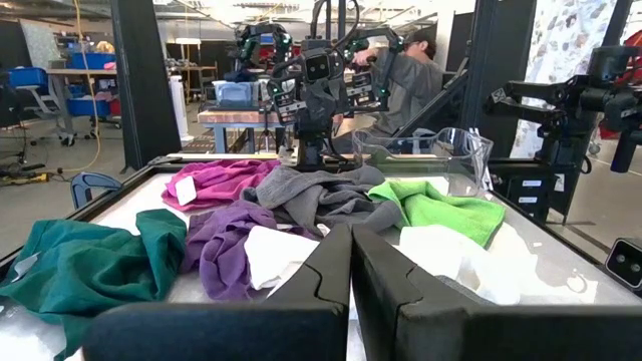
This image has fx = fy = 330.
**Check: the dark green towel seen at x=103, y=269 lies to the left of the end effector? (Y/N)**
Y

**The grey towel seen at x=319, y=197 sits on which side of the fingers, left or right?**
Left

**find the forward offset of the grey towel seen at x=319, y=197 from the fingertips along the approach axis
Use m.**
0.374 metres

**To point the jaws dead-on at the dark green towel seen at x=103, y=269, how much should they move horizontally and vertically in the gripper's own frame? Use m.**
Left by 0.234 metres, down by 0.139 metres

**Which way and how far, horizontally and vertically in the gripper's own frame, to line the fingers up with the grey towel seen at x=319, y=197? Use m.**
Left by 0.018 metres, down by 0.138 metres

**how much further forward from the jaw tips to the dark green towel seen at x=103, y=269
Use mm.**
181 millimetres

